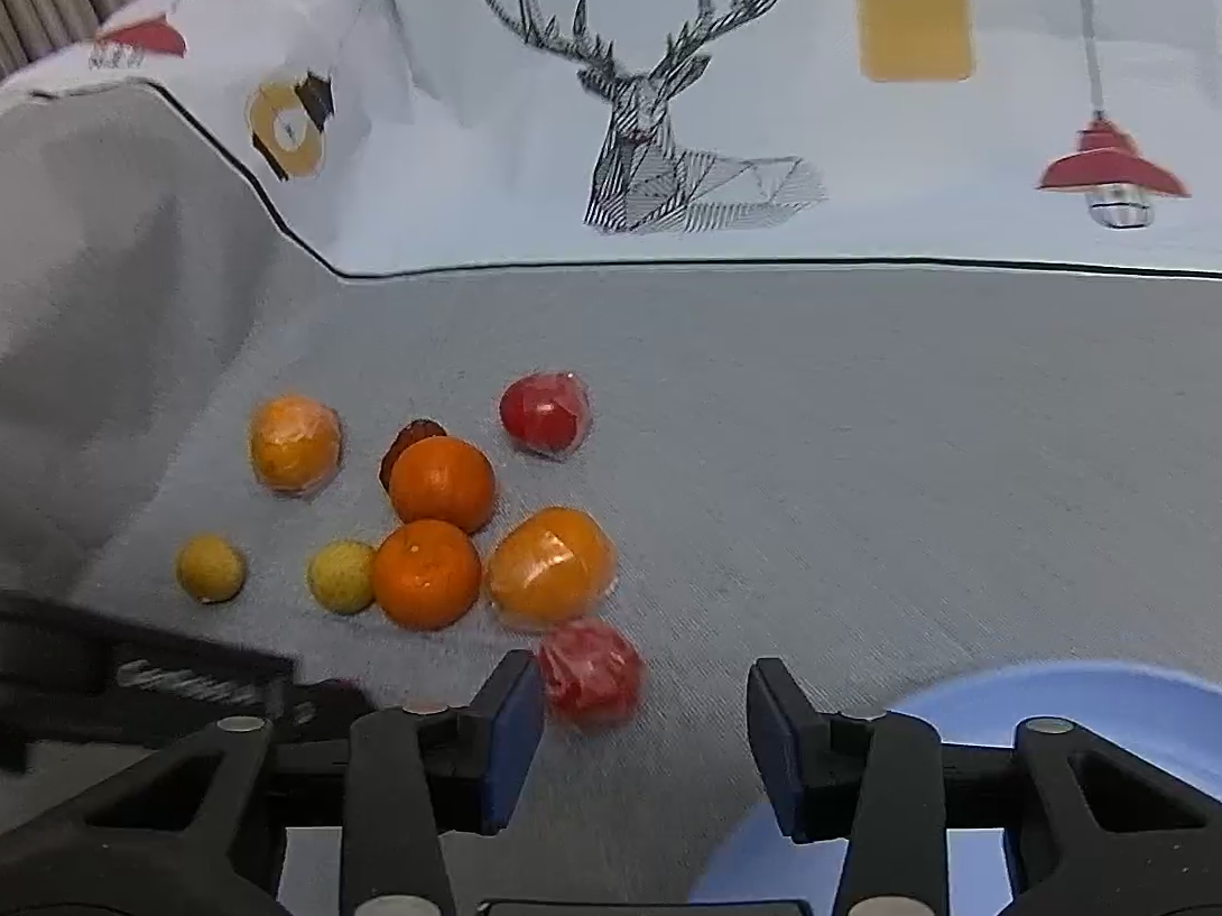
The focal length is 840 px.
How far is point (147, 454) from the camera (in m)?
0.345
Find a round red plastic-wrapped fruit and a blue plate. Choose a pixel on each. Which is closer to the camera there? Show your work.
Round red plastic-wrapped fruit: pixel (588, 665), depth ≈ 22.9 cm
Blue plate: pixel (1199, 731), depth ≈ 18.4 cm
Depths: 18.4 < 22.9
Closer: blue plate
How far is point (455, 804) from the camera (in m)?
0.093
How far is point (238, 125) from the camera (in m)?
0.376
